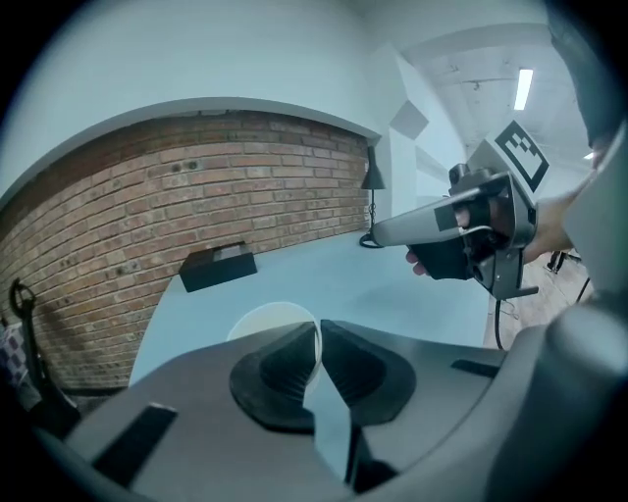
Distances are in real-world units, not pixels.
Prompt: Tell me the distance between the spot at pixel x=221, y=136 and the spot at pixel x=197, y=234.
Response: Around 43.7 cm.

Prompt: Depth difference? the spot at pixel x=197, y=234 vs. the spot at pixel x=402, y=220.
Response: Around 42.1 cm.

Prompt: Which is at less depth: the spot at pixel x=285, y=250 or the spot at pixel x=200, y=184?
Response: The spot at pixel x=200, y=184.

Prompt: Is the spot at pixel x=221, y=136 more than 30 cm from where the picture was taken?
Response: Yes.

